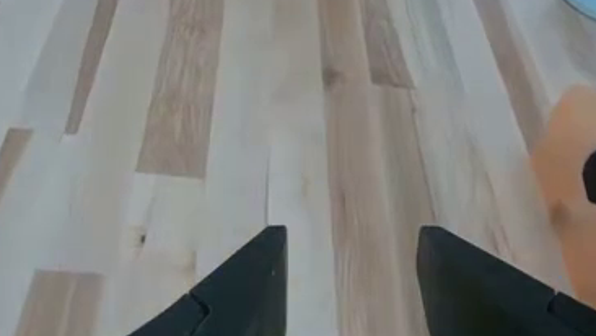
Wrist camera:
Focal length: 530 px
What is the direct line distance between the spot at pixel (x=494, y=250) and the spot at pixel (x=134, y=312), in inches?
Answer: Roughly 9.6 inches.
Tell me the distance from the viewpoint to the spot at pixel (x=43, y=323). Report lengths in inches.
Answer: Roughly 11.3 inches.
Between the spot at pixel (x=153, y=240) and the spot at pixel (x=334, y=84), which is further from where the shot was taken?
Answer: The spot at pixel (x=334, y=84).
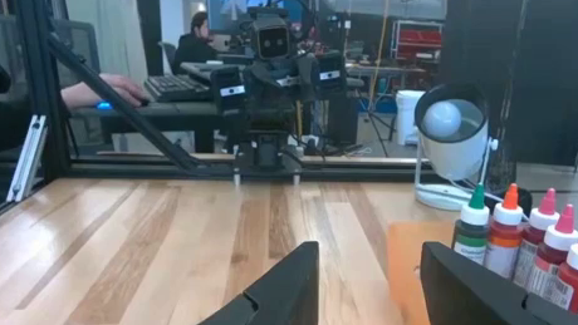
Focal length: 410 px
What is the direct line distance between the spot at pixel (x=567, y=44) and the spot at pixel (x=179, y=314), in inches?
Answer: Roughly 162.1 inches.
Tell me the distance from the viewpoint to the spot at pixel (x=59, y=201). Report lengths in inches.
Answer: Roughly 25.4 inches.
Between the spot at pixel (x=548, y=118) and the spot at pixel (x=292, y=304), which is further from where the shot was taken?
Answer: The spot at pixel (x=548, y=118).
